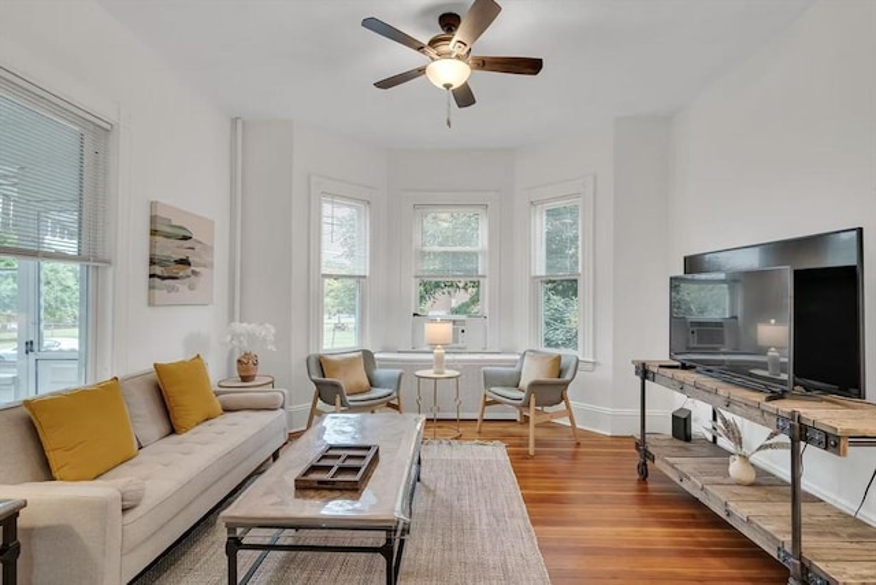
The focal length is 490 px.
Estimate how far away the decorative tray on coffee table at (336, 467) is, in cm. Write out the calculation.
Edge pixels: (295, 488), (378, 446)
Real size ≈ 42.4 cm
Apparent size = sqrt((378 - 295)^2 + (488 - 446)^2) = 93 px
Depth = focal length * real size / apparent size = 490 * 42.4 / 93 = 223.4 cm
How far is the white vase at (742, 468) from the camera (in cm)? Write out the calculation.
Edge pixels: (742, 455), (742, 485)
Real size ≈ 16.4 cm
Apparent size = 485 - 455 = 30 px
Depth = focal length * real size / apparent size = 490 * 16.4 / 30 = 267.9 cm
